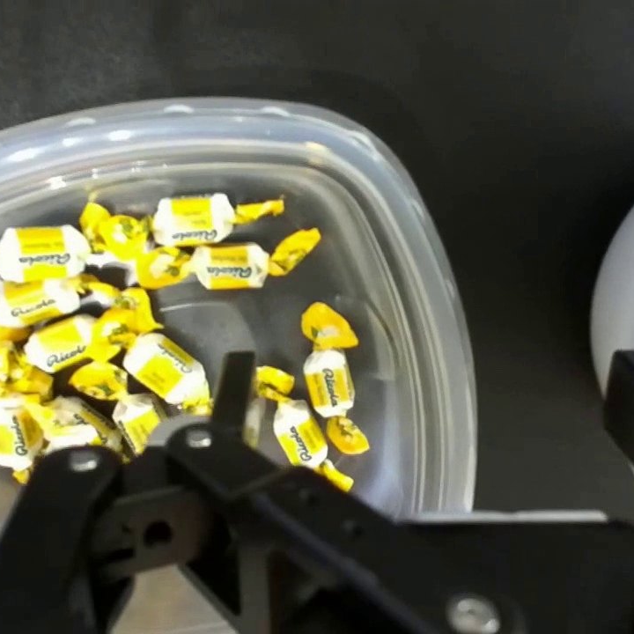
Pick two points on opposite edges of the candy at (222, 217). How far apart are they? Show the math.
Real span: about 4.2 cm
Opposite edges: (152, 224), (281, 212)
Span in pixels = sqrt((281 - 152)^2 + (224 - 212)^2) = 130 px
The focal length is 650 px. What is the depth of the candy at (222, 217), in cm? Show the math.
Distance from the camera = focal length * real span / span in pixels = 650 * 4.2 / 130 = 21.0 cm
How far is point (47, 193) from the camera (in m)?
0.188
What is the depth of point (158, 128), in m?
0.168
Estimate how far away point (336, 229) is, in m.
0.215
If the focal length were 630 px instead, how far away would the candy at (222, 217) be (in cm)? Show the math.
Distance from the camera = focal length * real span / span in pixels = 630 * 4.2 / 130 = 20.4 cm
